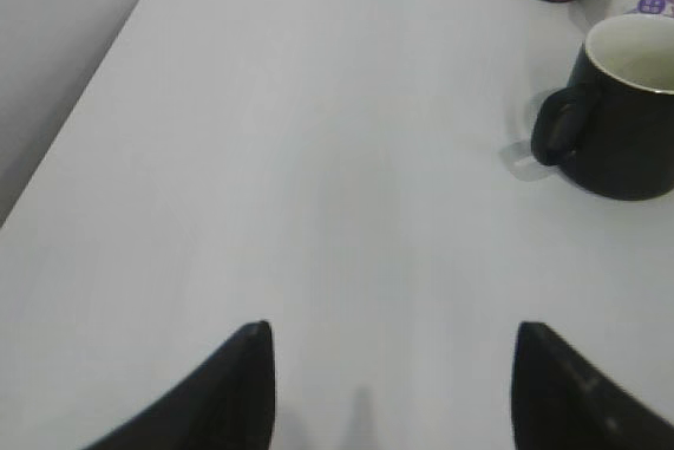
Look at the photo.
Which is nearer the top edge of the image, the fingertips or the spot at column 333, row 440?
the fingertips

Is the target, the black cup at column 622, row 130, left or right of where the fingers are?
right

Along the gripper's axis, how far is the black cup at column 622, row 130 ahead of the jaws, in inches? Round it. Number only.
9

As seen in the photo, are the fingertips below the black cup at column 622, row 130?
yes

